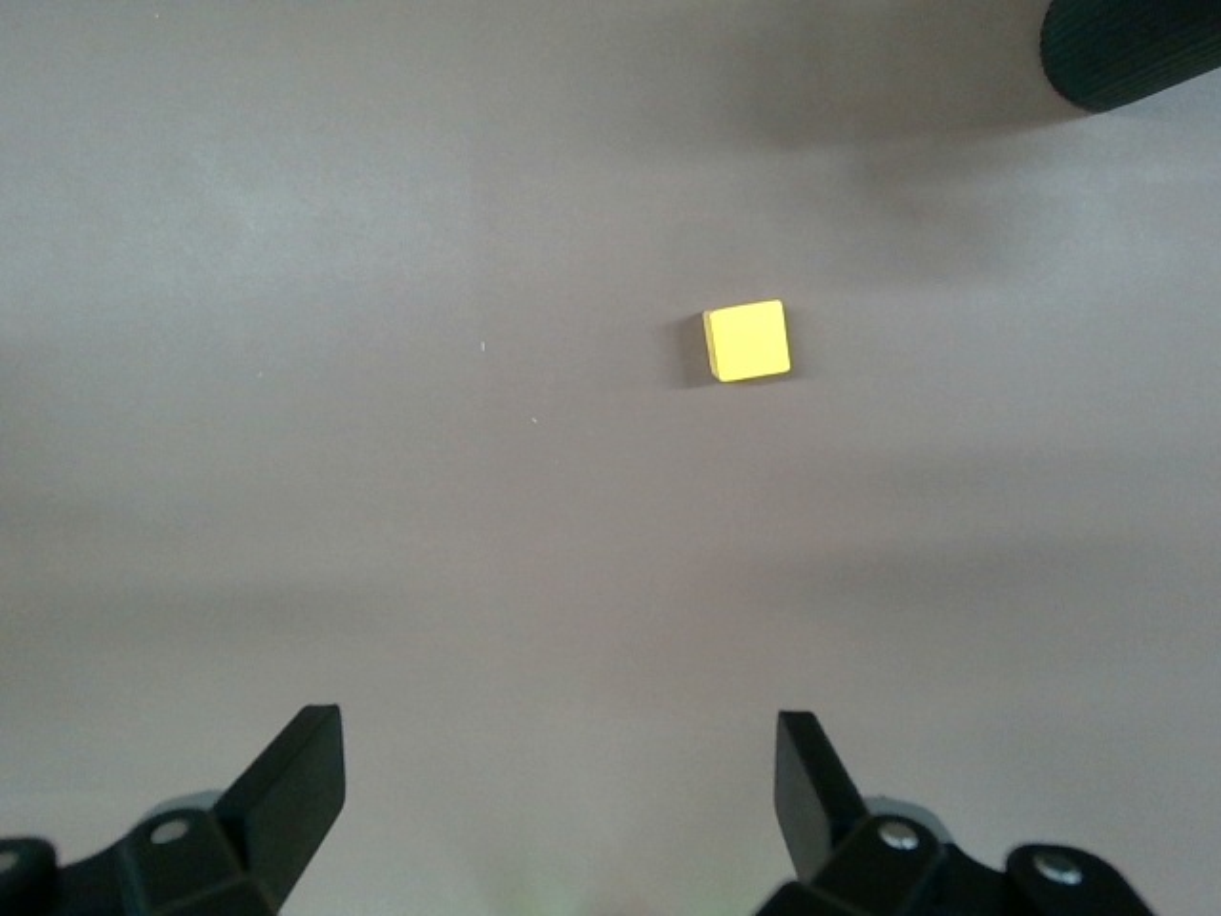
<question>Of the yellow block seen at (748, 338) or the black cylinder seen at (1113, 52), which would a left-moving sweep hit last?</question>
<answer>The yellow block</answer>
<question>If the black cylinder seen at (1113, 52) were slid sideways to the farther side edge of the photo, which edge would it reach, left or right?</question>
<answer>Left</answer>
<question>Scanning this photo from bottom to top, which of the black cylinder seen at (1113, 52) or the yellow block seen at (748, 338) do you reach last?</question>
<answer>The black cylinder</answer>
